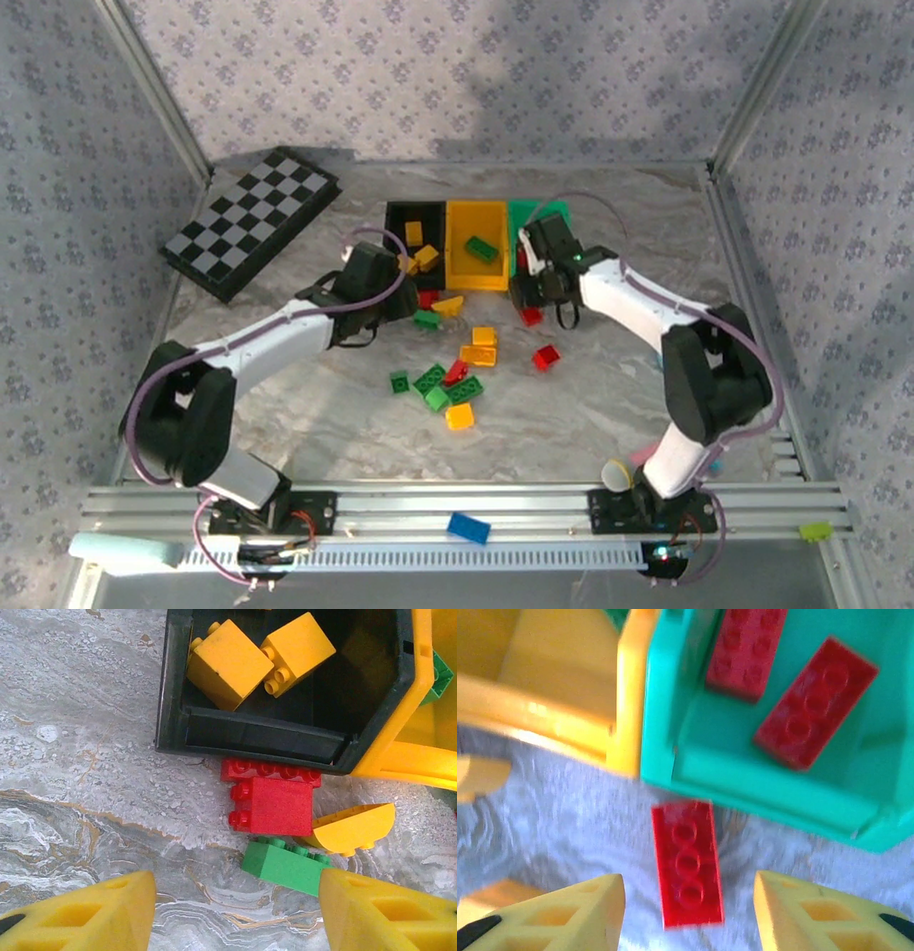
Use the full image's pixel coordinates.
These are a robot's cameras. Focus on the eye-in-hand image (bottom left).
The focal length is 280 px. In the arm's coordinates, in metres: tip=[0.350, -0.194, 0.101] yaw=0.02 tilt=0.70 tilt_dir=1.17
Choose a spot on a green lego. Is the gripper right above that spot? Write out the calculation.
Green lego: at (286, 867)
Going straight down, the gripper lands at: (192, 861)
Error right in the image ≈ 0.047 m
Error up in the image ≈ -0.003 m
Image right, in the arm's axes = (cos(yaw), sin(yaw)) = (cos(0.02), sin(0.02)) = (1.000, 0.020)
Image up, in the arm's axes = (-sin(yaw), cos(yaw)) = (-0.020, 1.000)
Move = error right × image right + error up × image up = 0.047 × (1.000, 0.020) + (-0.003) × (-0.020, 1.000) = (0.047, -0.002) m
Target = tip + move = (0.350, -0.194) + (0.047, -0.002) = (0.397, -0.196) m
Distance to move = √(0.047² + (-0.002)²) = 0.047 m
Lined up (within 0.02 m)? 0.047 ≥ 0.02, so no
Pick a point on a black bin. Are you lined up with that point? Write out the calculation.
Black bin: at (250, 736)
Going straight down, the gripper lands at: (192, 861)
Error right in the image ≈ 0.023 m
Error up in the image ≈ 0.068 m
Image right, in the arm's axes = (cos(yaw), sin(yaw)) = (cos(0.02), sin(0.02)) = (1.000, 0.020)
Image up, in the arm's axes = (-sin(yaw), cos(yaw)) = (-0.020, 1.000)
Move = error right × image right + error up × image up = 0.023 × (1.000, 0.020) + 0.068 × (-0.020, 1.000) = (0.022, 0.068) m
Target = tip + move = (0.350, -0.194) + (0.022, 0.068) = (0.372, -0.126) m
Distance to move = √(0.022² + 0.068²) = 0.071 m
Lined up (within 0.02 m)? 0.071 ≥ 0.02, so no
